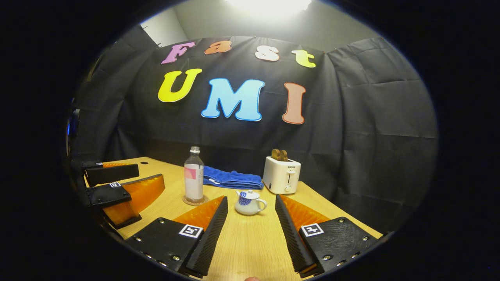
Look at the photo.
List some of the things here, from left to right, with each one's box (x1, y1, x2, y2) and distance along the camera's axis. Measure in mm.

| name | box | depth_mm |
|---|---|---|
| yellow letter U | [158, 68, 202, 102] | 623 |
| clear bottle | [184, 146, 204, 203] | 325 |
| blue letter M | [201, 78, 264, 121] | 701 |
| blue towel | [204, 166, 264, 190] | 558 |
| white teapot | [235, 190, 267, 215] | 320 |
| white toaster | [262, 156, 301, 194] | 493 |
| brown letter I | [282, 82, 306, 124] | 738 |

